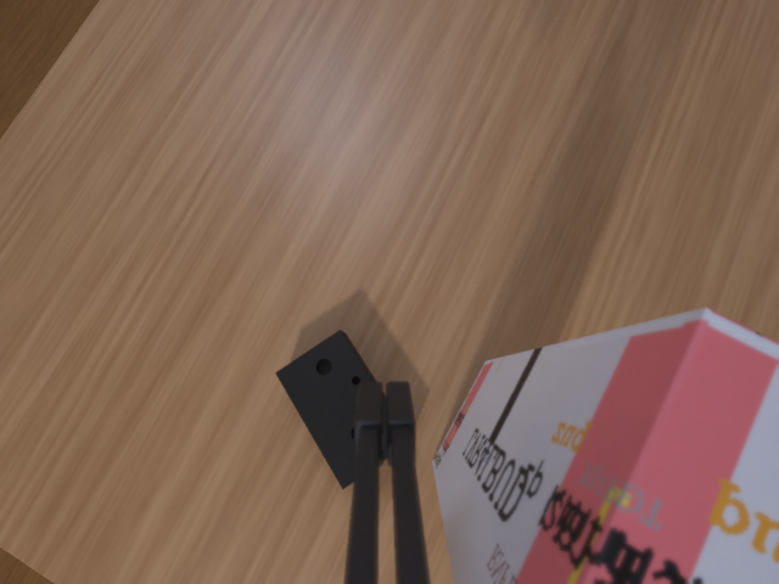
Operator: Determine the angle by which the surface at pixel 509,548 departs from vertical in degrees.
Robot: 0 deg.
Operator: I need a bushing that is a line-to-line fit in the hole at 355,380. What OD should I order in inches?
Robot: 0.2 inches.
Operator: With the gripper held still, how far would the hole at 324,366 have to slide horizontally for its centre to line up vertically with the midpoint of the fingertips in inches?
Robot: 2.1 inches.
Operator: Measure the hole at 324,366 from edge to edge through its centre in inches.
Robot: 0.4 inches.
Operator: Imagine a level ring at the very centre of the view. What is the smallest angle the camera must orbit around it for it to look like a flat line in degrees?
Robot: 77 deg.
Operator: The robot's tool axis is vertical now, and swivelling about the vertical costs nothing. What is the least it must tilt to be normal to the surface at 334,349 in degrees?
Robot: 0 deg.
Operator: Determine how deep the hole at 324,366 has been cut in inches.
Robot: 0.3 inches.
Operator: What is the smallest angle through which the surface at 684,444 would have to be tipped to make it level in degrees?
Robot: 0 deg.
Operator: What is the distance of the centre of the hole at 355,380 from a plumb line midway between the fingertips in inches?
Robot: 1.2 inches.
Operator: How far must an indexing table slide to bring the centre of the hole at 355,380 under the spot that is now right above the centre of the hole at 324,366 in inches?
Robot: 0.9 inches.
